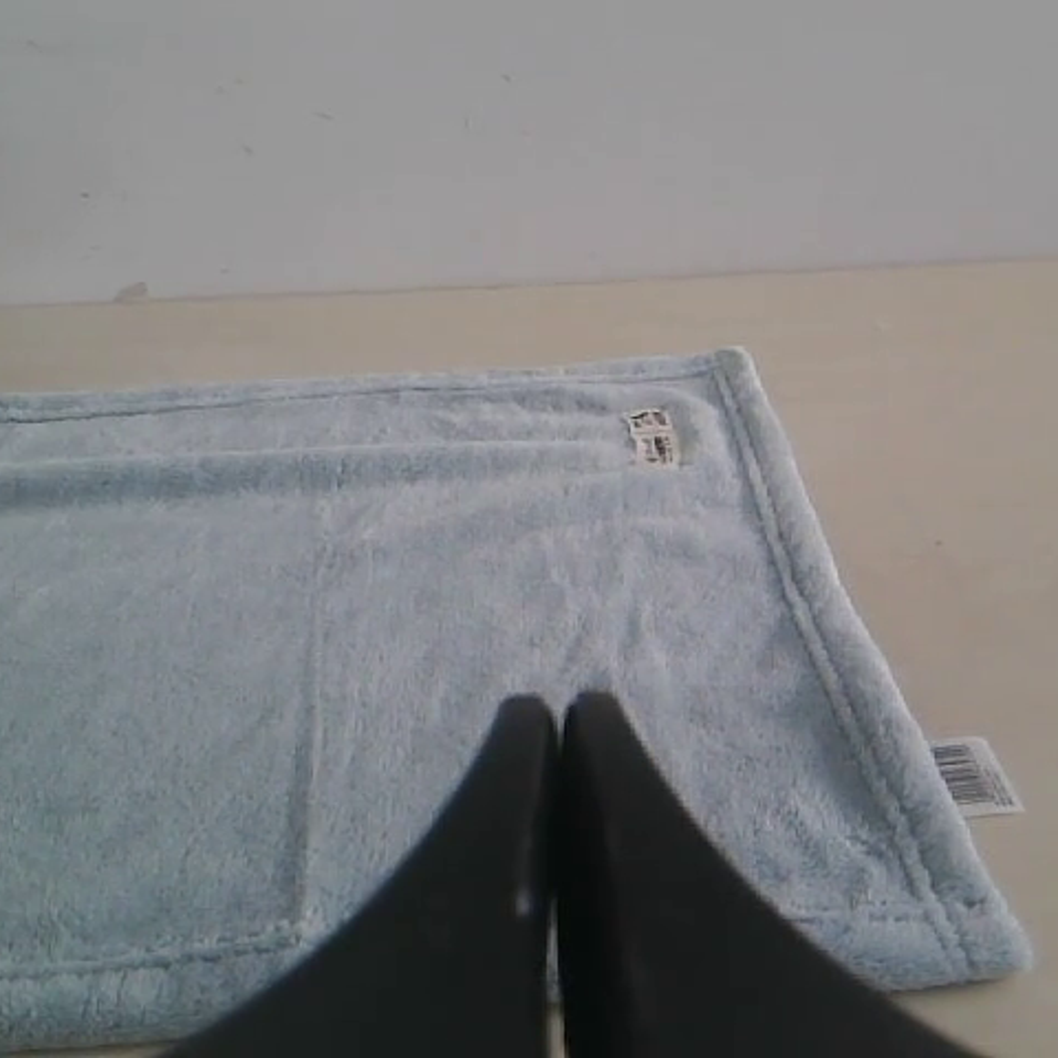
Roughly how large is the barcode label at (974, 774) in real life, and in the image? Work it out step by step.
True size: about 2.7 cm
Opposite edges: (956, 739), (994, 814)
Size in the image = sqrt((994 - 956)^2 + (814 - 739)^2) = 84 px
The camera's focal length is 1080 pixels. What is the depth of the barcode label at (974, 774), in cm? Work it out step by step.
Depth = focal length * true size / size in the image = 1080 * 2.7 / 84 = 34.7 cm
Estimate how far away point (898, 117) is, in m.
0.638
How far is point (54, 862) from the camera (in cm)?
32.2
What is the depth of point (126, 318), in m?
0.654
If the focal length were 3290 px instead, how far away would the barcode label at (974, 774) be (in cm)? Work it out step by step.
Depth = focal length * true size / size in the image = 3290 * 2.7 / 84 = 105.8 cm
